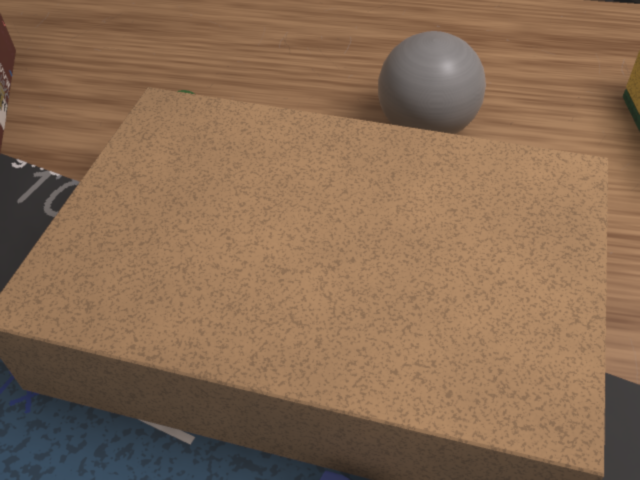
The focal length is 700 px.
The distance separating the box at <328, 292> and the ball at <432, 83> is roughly 0.14 metres.
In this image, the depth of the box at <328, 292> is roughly 0.26 metres.
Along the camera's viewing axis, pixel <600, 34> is 0.45 metres out.
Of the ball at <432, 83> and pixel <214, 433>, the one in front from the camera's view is pixel <214, 433>.
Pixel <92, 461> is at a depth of 0.27 metres.
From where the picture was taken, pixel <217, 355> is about 0.24 metres away.
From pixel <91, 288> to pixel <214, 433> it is 0.07 metres.
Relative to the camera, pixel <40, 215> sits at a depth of 0.36 metres.
